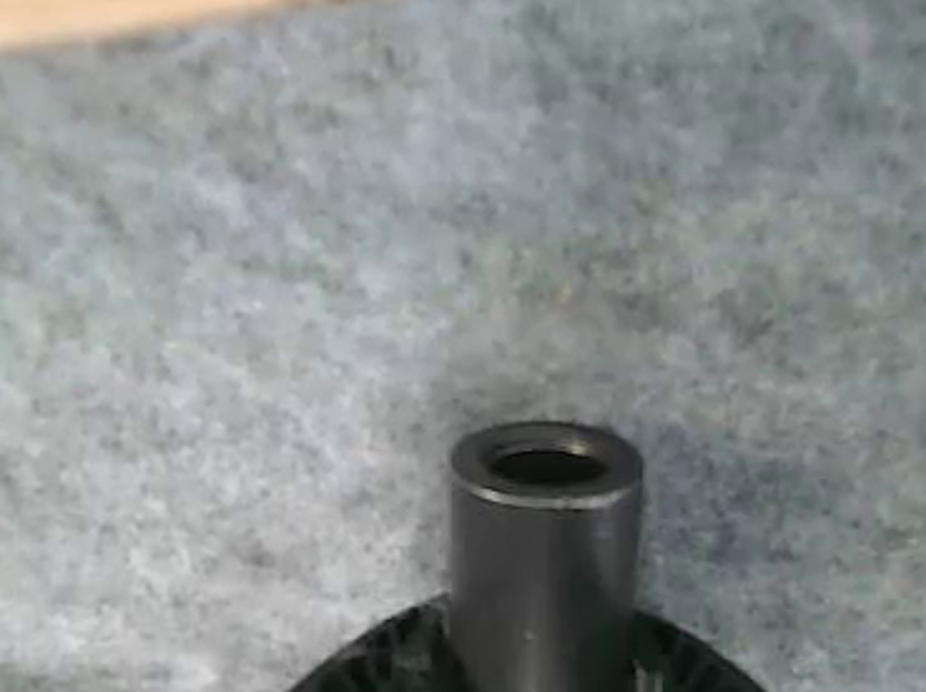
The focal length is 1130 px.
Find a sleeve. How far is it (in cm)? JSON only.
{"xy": [545, 562], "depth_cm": 10.0}
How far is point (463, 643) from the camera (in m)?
0.109
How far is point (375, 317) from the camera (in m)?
0.112
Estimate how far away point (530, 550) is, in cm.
10.0
